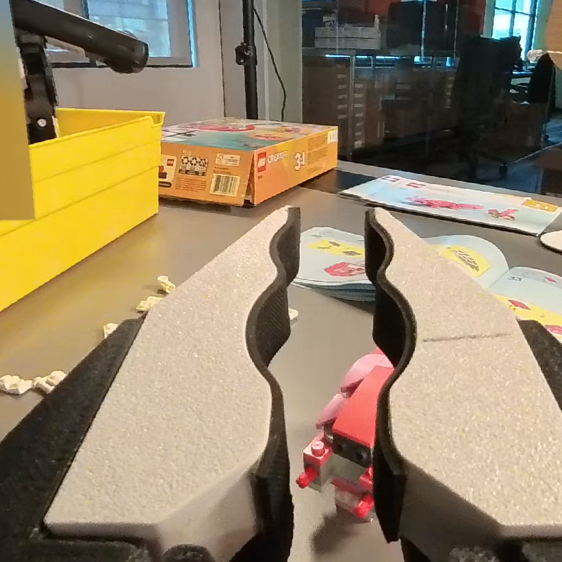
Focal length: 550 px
**How far into the scene is point 425,370, counting from the camera in meters?**
0.084 m

**How far into the scene is point 235,376, counting from the camera in meters?**
0.086 m

**How far into the scene is point 407,163, counting from the camera in meters?**
4.289 m

